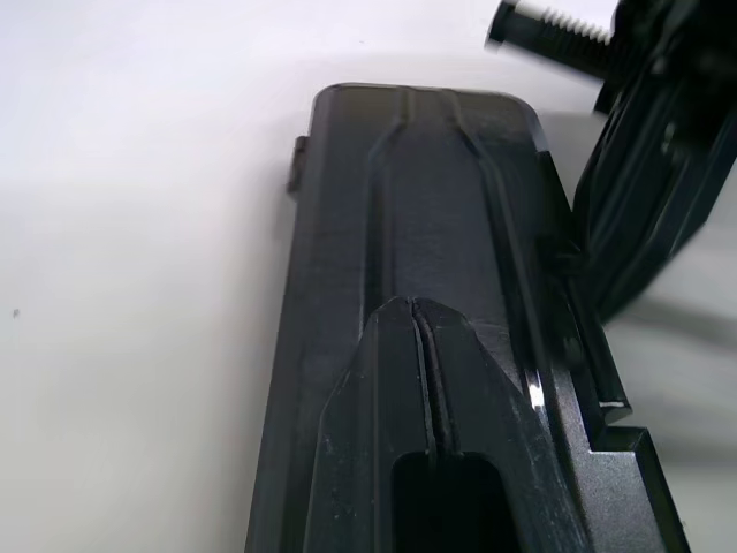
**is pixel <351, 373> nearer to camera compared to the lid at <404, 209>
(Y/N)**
Y

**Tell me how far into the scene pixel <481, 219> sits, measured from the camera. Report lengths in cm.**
That's 11.7 centimetres.

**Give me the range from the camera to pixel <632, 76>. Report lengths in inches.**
That's 4.6 inches.

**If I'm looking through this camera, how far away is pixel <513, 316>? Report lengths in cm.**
10.1 centimetres, roughly.

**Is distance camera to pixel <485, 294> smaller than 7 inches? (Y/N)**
Y

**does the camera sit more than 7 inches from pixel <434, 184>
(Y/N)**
N

